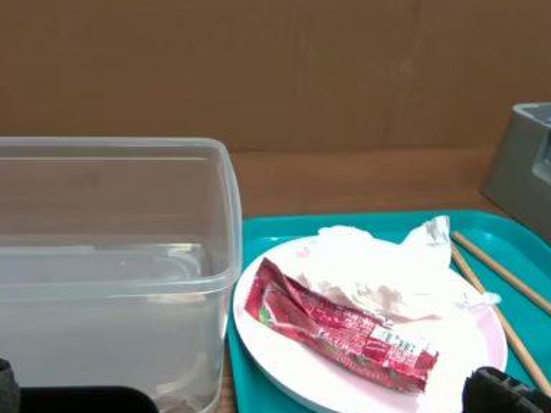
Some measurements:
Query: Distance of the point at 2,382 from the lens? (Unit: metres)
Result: 0.085m
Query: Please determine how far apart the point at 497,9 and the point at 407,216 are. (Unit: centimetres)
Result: 32.8cm
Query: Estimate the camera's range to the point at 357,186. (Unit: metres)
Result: 0.563m
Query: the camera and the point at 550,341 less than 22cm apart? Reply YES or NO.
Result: NO
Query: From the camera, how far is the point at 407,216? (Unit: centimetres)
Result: 47.0cm
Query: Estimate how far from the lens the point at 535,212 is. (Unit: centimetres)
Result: 49.9cm
